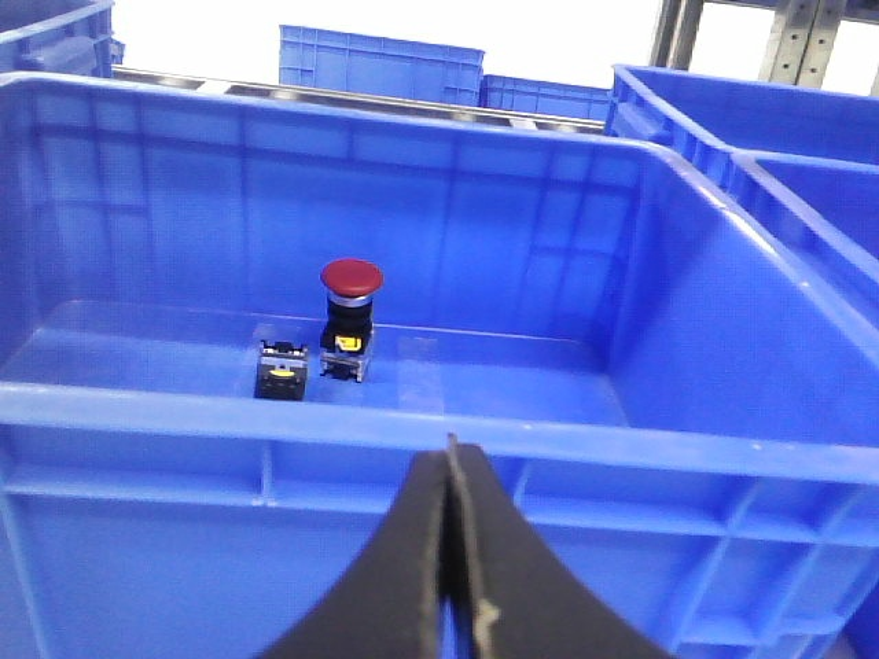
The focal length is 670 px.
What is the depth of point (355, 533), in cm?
18.7
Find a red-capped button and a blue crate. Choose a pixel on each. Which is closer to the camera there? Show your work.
Red-capped button: at (352, 278), depth ≈ 40.9 cm
Blue crate: at (319, 58), depth ≈ 117.6 cm
Depths: 40.9 < 117.6
Answer: red-capped button
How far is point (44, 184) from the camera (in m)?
0.427
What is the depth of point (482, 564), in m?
0.078
